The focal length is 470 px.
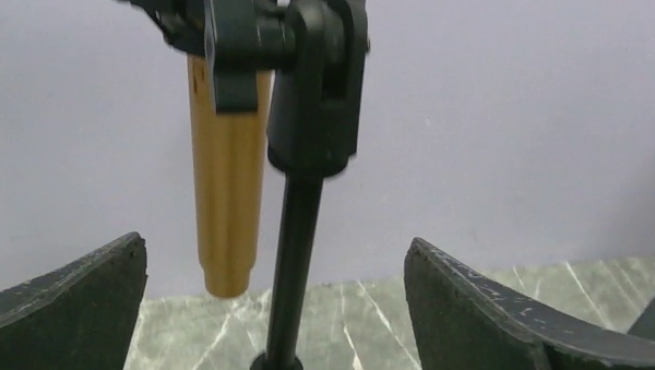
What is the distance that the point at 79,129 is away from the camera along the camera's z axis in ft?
0.99

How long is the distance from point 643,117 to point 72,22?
0.48 m

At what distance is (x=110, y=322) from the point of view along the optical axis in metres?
0.11

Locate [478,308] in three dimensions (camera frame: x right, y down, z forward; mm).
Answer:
(28, 23, 90)

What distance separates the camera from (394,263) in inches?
17.83

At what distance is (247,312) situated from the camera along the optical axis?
0.39 meters

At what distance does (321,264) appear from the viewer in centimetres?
42.4

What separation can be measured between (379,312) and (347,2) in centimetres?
34.8

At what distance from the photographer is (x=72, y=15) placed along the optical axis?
26.9 cm

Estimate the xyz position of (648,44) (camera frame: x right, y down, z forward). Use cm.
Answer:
(26.5, -11.7, 40.8)

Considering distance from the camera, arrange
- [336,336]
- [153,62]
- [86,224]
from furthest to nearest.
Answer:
1. [336,336]
2. [86,224]
3. [153,62]

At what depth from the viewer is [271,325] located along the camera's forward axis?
0.15m

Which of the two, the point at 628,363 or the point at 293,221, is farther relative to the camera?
the point at 293,221

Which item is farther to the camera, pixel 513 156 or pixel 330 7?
pixel 513 156

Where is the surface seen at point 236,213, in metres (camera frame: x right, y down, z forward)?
(-0.043, 0.013, 0.221)

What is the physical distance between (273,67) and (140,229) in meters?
0.29

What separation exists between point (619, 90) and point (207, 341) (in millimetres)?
406

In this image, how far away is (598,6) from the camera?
0.37 m

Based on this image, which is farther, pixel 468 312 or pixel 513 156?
pixel 513 156

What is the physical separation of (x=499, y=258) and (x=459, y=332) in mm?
425

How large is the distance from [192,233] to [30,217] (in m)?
0.12

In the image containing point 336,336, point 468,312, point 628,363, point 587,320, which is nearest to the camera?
point 628,363

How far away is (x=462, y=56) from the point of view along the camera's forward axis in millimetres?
361
